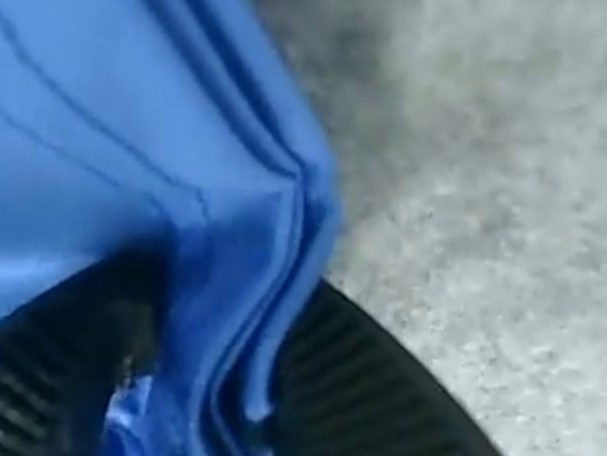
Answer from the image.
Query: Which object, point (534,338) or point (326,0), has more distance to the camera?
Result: point (534,338)
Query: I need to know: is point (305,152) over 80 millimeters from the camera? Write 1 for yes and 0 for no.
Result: 1
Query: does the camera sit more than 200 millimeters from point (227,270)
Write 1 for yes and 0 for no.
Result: 0
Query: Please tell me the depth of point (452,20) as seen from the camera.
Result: about 96 millimeters
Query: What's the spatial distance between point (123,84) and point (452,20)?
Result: about 37 millimeters
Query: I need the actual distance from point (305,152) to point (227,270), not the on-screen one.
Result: about 19 millimeters
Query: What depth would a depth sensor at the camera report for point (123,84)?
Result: about 96 millimeters
